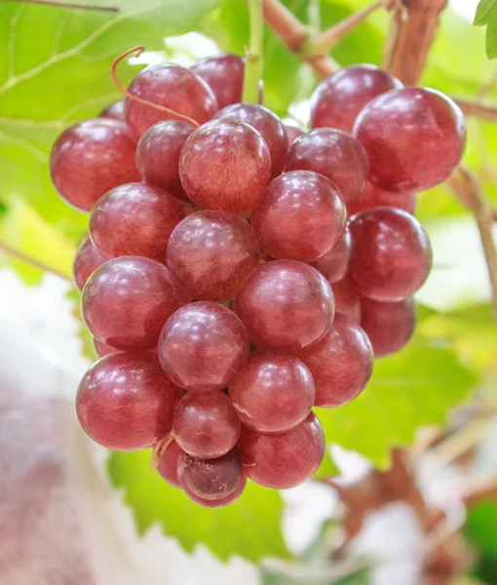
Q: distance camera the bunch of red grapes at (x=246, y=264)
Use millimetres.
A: Roughly 219 millimetres
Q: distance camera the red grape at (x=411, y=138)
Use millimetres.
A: Roughly 238 millimetres
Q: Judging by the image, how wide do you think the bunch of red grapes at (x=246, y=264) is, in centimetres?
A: Roughly 10.3 centimetres
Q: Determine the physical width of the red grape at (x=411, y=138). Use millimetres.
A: Roughly 26 millimetres
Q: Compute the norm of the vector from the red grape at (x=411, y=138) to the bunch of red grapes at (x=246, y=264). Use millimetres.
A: Roughly 56 millimetres
